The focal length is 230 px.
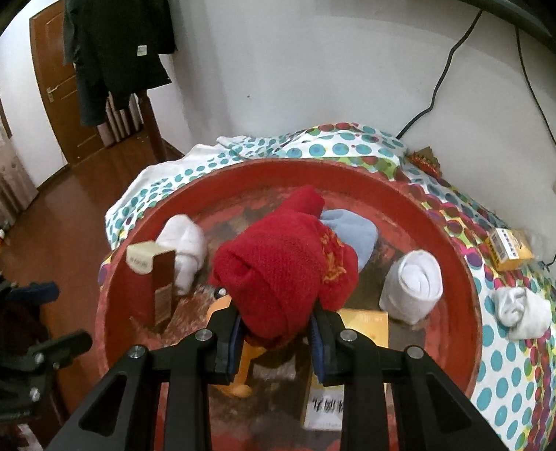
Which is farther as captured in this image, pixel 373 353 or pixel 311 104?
pixel 311 104

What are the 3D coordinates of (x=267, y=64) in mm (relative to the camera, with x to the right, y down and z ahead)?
(-26, -409, 467)

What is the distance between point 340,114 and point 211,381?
47.3cm

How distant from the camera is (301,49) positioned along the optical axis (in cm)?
37.6

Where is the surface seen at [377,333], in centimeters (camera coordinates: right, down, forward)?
(6.8, 7.3, 13.0)

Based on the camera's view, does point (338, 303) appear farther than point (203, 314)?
No

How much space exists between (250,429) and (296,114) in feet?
1.87

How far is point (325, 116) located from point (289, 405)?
492 mm

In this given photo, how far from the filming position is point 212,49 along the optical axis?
0.56 meters

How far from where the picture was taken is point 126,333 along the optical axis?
0.14 m

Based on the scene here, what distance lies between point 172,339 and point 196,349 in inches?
4.55

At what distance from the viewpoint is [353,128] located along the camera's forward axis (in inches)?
13.70

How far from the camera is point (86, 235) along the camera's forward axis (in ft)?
3.50

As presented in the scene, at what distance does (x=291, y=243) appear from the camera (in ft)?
0.31

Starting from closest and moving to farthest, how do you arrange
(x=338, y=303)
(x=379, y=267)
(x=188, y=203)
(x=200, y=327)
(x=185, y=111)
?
(x=338, y=303) → (x=200, y=327) → (x=379, y=267) → (x=188, y=203) → (x=185, y=111)

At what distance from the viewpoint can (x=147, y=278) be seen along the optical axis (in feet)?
0.45

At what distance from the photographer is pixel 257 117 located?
0.61 meters

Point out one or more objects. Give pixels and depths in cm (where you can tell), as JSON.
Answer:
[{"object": "pale blue sock", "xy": [350, 232], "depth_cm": 18.1}, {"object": "small yellow box", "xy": [508, 248]}, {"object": "rolled white sock", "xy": [412, 283], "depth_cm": 14.0}, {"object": "crumpled white sock", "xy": [519, 309]}, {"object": "big round red tray", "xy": [471, 298]}, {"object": "rolled red sock", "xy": [284, 276], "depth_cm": 8.5}]
